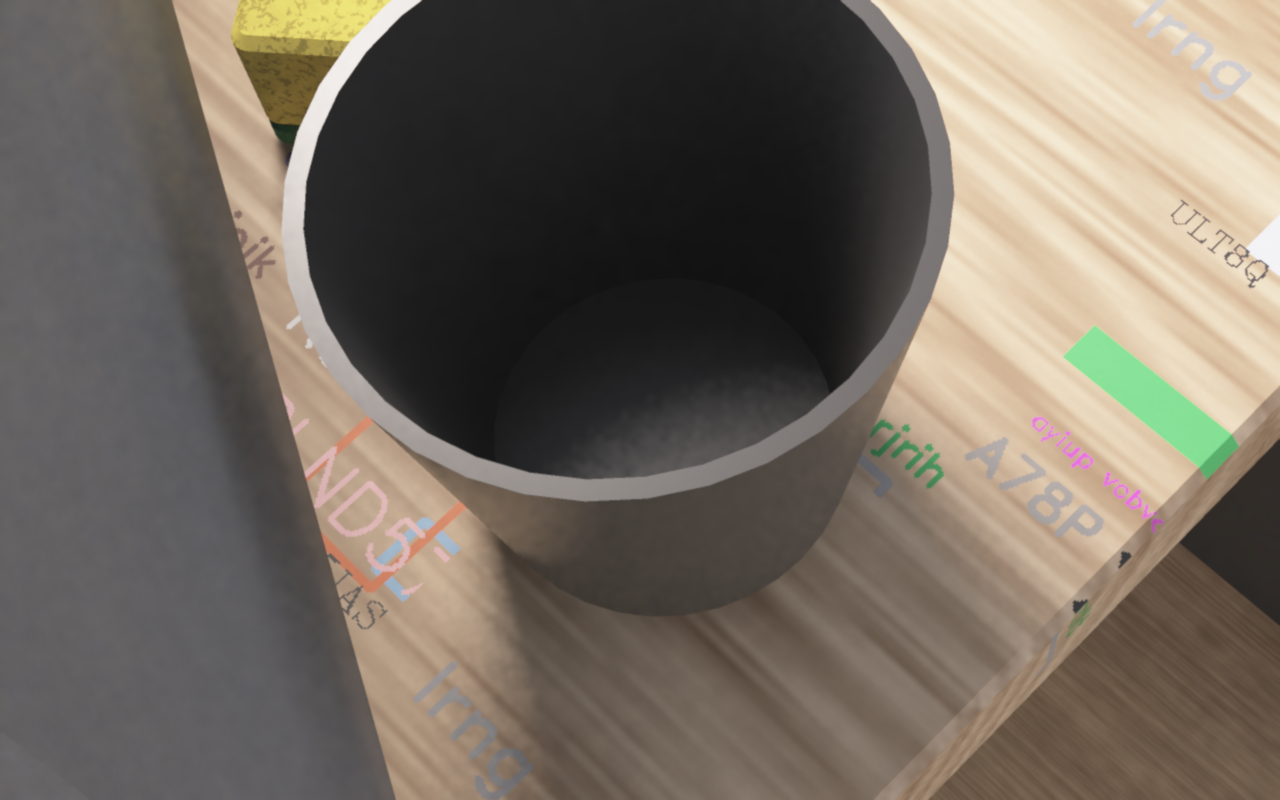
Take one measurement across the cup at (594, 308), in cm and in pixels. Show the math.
Physical size ≈ 8.4 cm
Endpoints: (297, 308), (926, 308)
Size in the image = 926 − 297 = 629 px
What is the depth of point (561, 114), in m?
0.34
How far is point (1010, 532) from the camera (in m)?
0.36
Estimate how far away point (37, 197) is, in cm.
21.9
